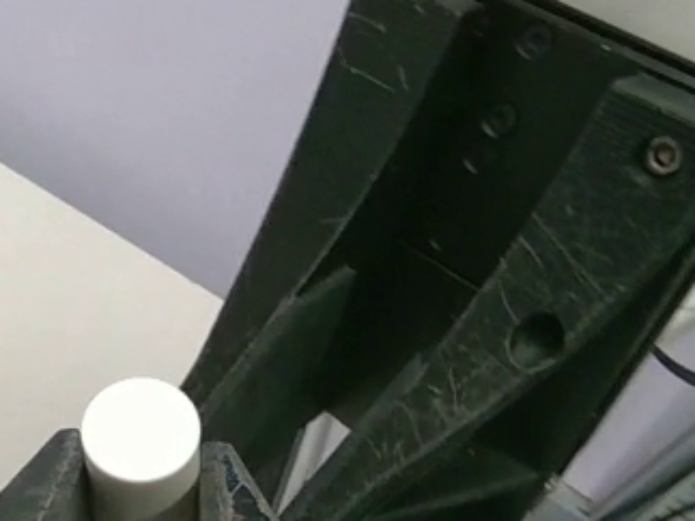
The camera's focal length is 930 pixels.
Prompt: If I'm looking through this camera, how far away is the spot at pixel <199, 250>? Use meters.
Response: 0.868 m.

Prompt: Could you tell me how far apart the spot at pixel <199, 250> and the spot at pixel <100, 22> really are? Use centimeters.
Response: 22.0 cm.

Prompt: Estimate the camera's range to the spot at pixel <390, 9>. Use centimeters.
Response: 17.2 cm.

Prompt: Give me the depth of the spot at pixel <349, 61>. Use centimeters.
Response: 17.5 cm.

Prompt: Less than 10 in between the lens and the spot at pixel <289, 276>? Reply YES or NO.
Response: YES.

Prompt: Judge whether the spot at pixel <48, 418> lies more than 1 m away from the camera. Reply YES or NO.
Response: NO.

